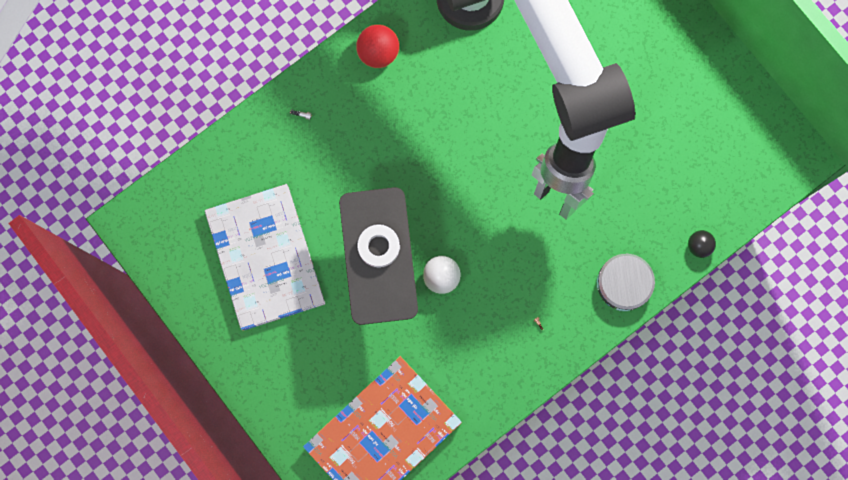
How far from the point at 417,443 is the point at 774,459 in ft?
3.49

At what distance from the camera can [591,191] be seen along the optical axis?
6.476ft

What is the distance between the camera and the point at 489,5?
2.14 metres

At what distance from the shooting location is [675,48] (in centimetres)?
216.7

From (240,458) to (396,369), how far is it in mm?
375

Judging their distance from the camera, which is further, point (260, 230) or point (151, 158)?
point (151, 158)

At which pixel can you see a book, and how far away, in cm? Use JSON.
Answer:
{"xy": [264, 257], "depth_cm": 209.9}

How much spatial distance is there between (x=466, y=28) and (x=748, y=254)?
100.8cm

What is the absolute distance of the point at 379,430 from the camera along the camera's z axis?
6.732ft

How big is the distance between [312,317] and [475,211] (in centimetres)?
30.1

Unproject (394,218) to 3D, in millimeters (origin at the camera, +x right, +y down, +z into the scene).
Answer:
(-43, -31, 2002)

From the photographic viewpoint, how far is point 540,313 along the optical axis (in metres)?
2.11

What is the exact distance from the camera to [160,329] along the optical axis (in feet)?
8.24

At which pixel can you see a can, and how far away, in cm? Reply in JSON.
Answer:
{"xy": [625, 282], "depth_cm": 207.8}

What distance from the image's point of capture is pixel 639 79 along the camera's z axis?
2.16m

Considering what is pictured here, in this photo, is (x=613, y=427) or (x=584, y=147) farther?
(x=613, y=427)

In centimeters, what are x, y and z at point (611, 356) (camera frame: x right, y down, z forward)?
(38.9, 24.1, 284.1)

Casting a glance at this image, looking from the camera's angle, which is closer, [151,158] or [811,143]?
[811,143]

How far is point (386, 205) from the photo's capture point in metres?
2.00
